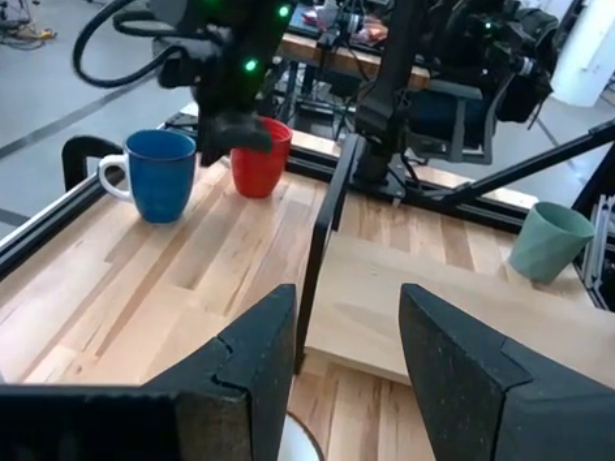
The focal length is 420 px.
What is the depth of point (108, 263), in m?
0.486
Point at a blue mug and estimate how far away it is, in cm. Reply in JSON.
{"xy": [158, 163], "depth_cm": 49.9}
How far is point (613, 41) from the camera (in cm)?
446.9
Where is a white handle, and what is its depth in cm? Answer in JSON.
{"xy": [114, 160], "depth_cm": 51.6}
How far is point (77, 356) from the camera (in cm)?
38.7
